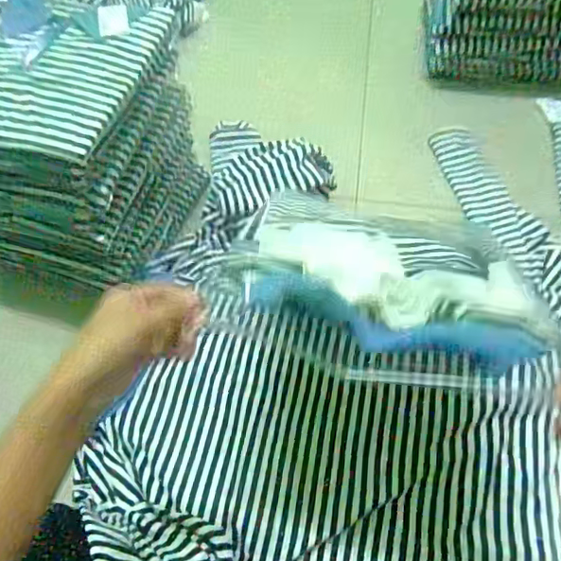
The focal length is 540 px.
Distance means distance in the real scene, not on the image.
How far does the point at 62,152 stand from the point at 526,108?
788 millimetres

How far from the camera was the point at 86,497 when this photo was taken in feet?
1.837

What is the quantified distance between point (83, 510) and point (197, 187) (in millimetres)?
511

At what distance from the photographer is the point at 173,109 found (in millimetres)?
733

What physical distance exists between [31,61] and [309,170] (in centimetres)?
39.3

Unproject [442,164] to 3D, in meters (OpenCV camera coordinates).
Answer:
(0.249, -0.184, 0.926)

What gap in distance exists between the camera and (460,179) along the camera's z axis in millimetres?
899

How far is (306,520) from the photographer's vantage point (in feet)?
1.888

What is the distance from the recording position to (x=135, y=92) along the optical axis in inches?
24.58

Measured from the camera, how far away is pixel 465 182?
2.928ft

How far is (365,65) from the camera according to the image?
1.104m

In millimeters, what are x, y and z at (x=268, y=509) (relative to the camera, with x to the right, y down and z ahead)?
(-19, 253, 584)

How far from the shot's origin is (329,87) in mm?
1077

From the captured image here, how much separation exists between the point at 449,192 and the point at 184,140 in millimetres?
422

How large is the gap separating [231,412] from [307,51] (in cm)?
81.7

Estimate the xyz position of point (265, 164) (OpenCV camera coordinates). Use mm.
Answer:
(-32, -173, 828)

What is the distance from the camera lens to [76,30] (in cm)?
65.8

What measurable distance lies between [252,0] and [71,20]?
2.145 feet
